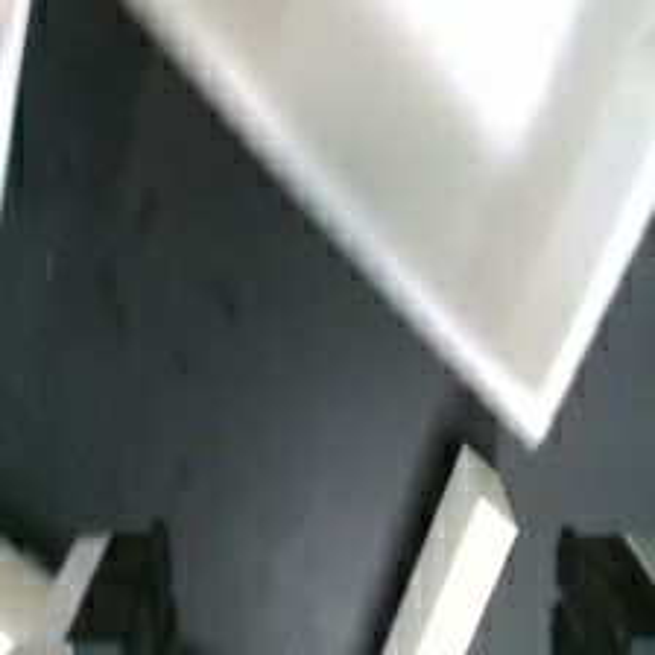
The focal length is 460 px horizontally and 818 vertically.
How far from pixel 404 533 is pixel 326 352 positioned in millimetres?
72

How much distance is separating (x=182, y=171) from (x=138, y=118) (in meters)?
0.02

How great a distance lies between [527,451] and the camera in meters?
0.24

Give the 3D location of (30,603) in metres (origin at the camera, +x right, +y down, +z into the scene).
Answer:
(-0.160, 0.084, 0.245)

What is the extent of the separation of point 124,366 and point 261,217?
3.30 inches

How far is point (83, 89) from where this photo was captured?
0.21 metres

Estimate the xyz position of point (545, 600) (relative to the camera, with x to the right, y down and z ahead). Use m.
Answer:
(0.118, 0.086, 0.256)

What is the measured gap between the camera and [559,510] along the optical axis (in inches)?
9.66

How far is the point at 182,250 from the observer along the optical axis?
0.733 ft

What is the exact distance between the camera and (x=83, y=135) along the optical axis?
214 mm

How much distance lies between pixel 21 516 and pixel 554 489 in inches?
11.25

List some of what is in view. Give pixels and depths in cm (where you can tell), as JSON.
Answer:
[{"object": "white strip", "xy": [469, 557], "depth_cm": 21.8}, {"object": "housing", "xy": [410, 147]}]

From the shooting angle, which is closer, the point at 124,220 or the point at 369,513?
the point at 124,220

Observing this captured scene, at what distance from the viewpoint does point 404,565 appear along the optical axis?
0.25 metres

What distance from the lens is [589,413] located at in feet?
0.77

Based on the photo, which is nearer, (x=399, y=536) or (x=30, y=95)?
(x=30, y=95)

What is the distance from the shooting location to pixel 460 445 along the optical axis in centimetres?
24.0
